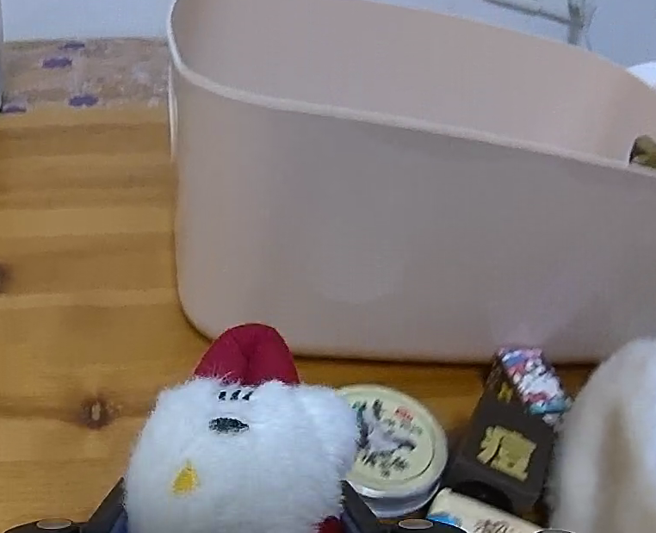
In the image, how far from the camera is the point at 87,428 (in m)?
0.22

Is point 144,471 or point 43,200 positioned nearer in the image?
point 144,471

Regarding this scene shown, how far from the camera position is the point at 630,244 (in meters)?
0.26

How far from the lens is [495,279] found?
265mm

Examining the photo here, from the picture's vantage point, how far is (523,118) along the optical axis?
1.424ft

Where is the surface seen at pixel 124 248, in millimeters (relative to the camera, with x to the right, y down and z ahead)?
(-104, -10, 319)

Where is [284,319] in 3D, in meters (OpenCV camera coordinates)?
(-0.018, 0.022, 0.273)

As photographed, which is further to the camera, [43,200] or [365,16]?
[365,16]

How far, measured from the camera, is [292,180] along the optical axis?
0.750 ft

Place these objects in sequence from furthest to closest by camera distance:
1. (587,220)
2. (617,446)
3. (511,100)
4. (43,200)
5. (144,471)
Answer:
(511,100) → (43,200) → (587,220) → (617,446) → (144,471)

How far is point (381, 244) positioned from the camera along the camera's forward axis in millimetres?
249

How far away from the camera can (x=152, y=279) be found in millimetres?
303

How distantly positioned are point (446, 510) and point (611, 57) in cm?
81.4

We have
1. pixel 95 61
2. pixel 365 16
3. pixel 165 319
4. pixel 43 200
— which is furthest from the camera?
pixel 95 61

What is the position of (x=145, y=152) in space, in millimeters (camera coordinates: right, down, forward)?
(-118, -77, 408)

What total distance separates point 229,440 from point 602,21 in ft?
2.81

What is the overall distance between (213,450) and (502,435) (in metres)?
0.14

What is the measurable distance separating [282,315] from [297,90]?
0.623 feet

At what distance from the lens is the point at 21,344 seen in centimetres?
25.1

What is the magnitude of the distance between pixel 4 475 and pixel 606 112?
0.42 meters

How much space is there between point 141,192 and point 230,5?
126 mm

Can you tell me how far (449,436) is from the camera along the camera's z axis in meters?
0.26

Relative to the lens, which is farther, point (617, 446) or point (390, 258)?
point (390, 258)
